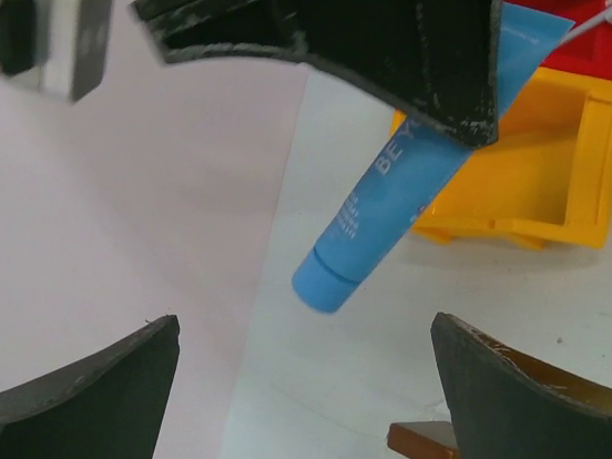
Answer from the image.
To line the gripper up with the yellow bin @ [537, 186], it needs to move 20 centimeters right.
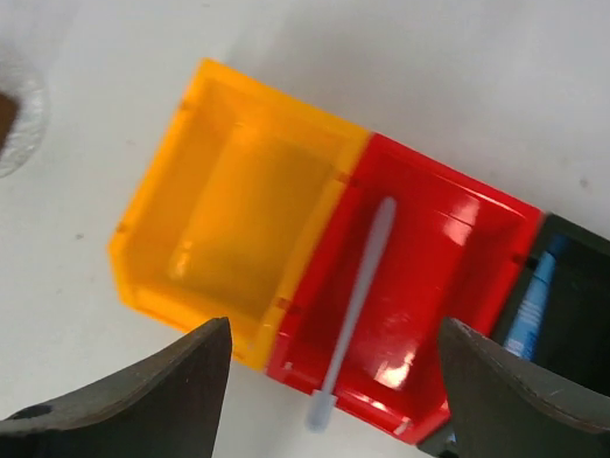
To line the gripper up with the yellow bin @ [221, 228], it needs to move 9 centimeters left.
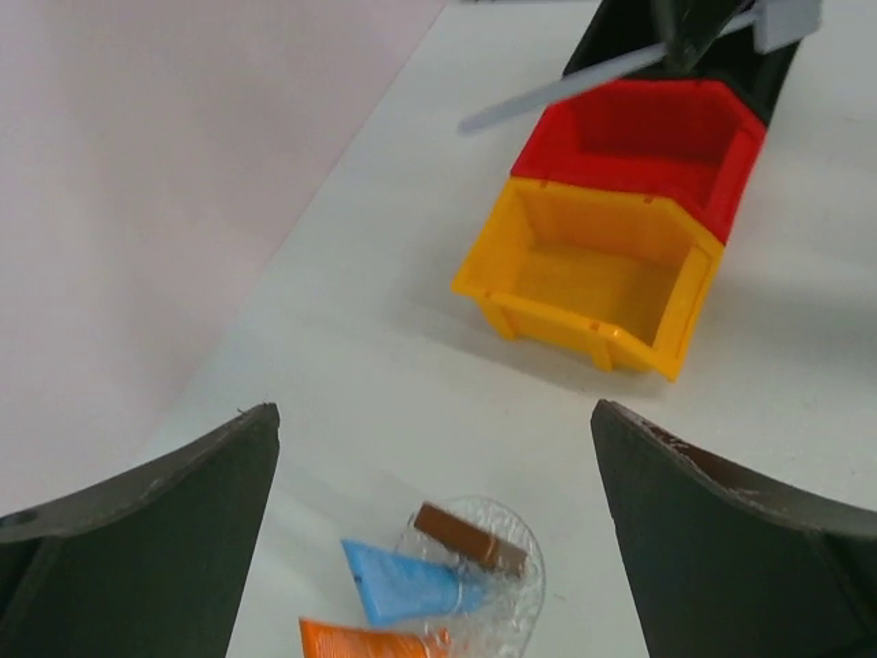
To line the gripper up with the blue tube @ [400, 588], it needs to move 2 centimeters left.
